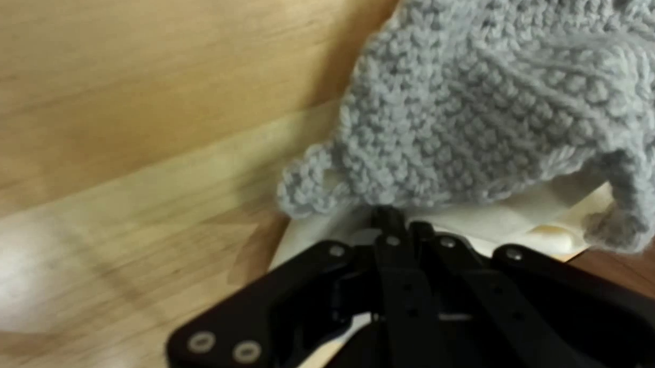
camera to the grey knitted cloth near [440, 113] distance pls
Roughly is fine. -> Seen from the camera, the grey knitted cloth near [440, 113] lies at a depth of 139 mm.
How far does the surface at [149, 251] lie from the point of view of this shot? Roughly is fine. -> In this image, the depth of the surface at [149, 251] is roughly 133 mm.
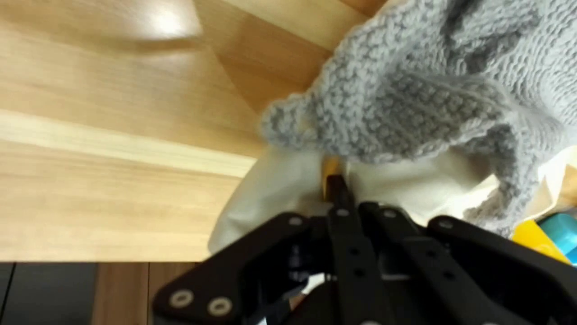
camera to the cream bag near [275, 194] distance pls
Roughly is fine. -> Seen from the camera, the cream bag near [275, 194] lies at a depth of 158 mm.
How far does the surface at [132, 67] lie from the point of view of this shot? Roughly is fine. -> In this image, the depth of the surface at [132, 67] is roughly 174 mm.
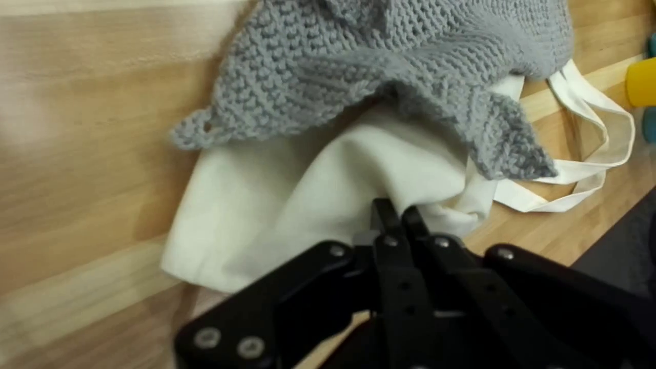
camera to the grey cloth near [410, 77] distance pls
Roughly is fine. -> Seen from the camera, the grey cloth near [410, 77] lies at a depth of 165 mm.
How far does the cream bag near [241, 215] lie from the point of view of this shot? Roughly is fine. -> In this image, the depth of the cream bag near [241, 215] is roughly 192 mm.
